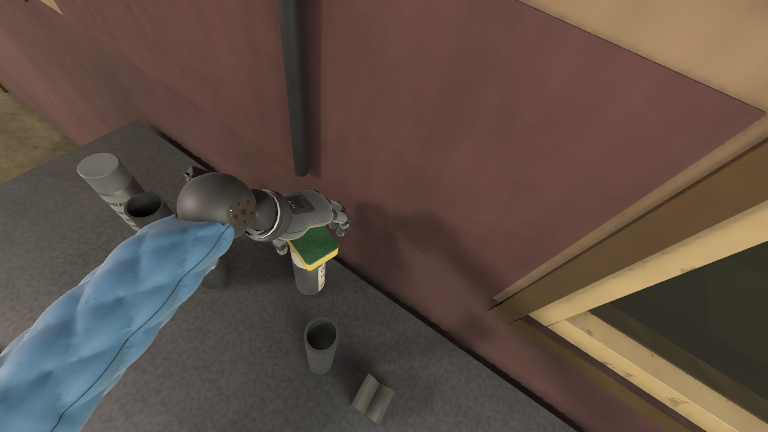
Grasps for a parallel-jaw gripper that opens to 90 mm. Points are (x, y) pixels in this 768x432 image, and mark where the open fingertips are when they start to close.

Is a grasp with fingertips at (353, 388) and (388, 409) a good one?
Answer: Yes

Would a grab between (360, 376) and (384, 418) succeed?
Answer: Yes

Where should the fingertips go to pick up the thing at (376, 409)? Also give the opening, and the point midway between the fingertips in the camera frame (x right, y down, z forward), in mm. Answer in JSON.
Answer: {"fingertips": [[354, 386], [388, 411]], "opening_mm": 81, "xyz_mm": [-25, 360, 585]}

